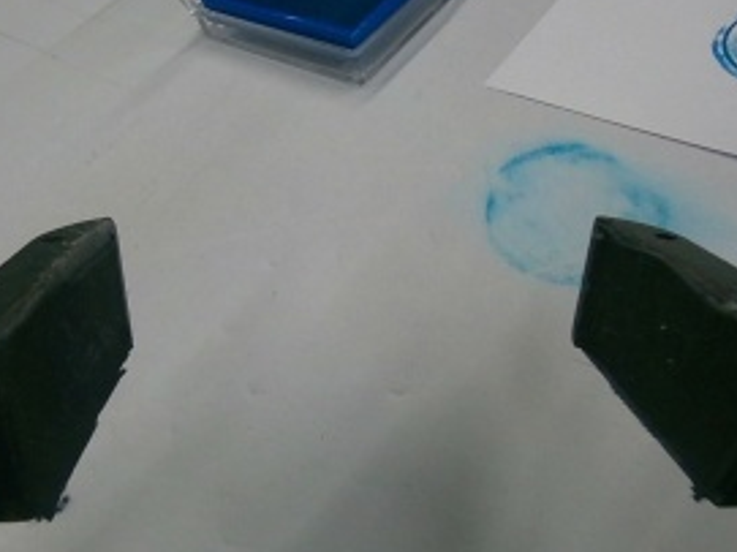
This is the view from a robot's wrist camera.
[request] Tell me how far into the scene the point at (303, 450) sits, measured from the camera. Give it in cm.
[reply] 13.5 cm.
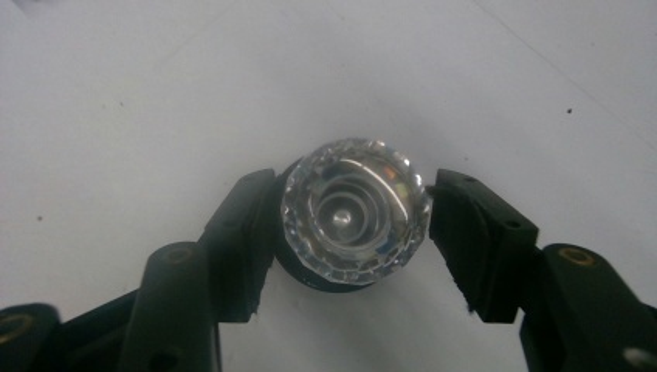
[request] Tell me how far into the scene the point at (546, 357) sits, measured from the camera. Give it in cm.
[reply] 6.3 cm.
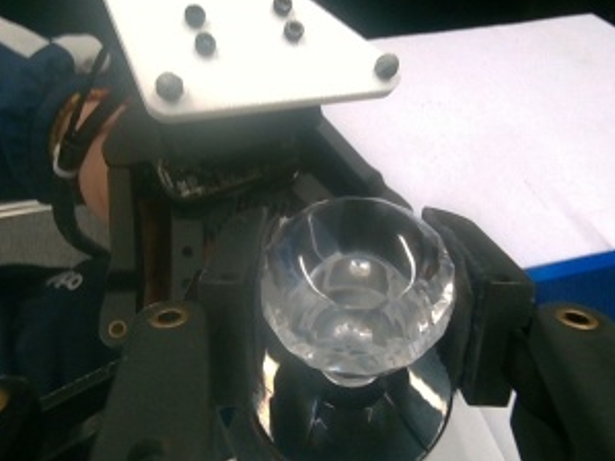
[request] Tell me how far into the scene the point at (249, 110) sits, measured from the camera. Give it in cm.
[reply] 10.1 cm.
